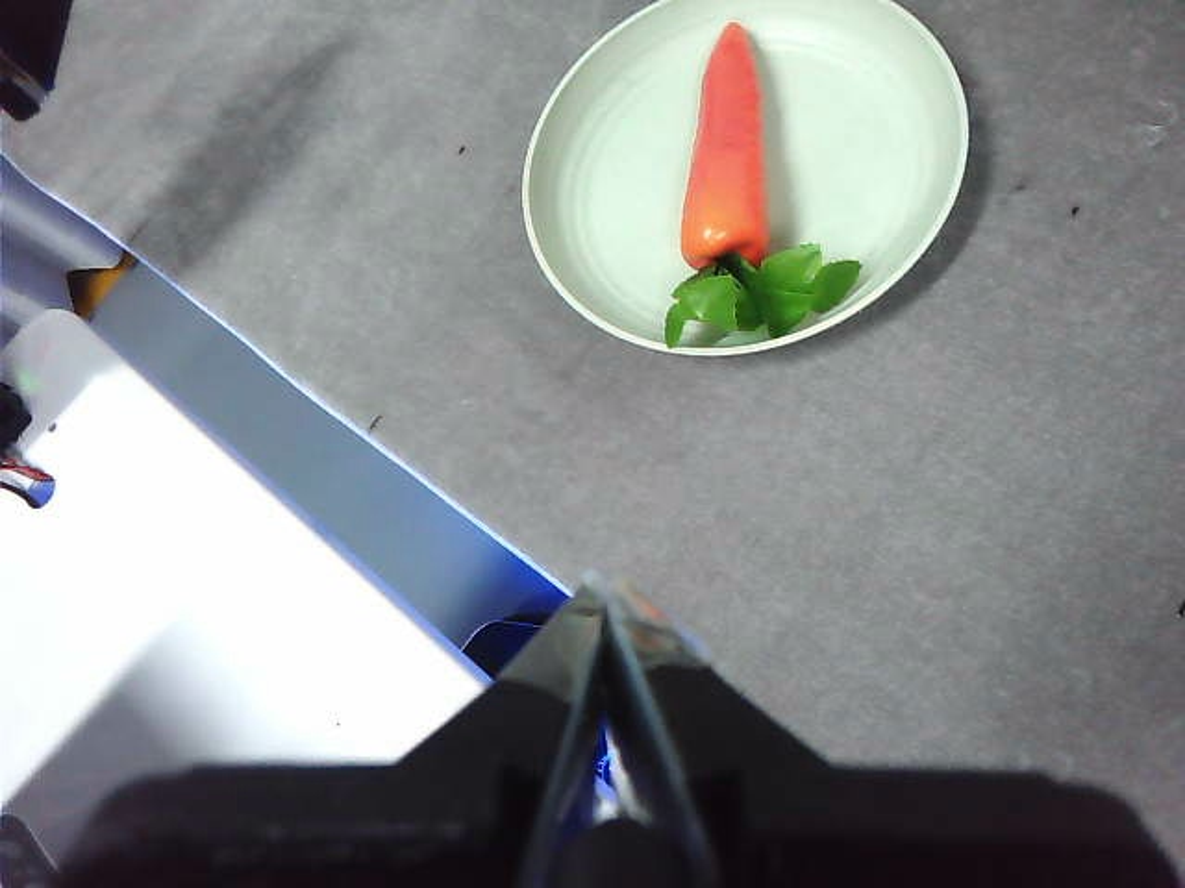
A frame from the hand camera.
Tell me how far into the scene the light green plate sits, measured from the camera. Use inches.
15 inches
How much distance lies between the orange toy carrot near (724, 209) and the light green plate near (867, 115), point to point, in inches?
4 inches
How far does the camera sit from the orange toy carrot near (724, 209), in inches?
14 inches
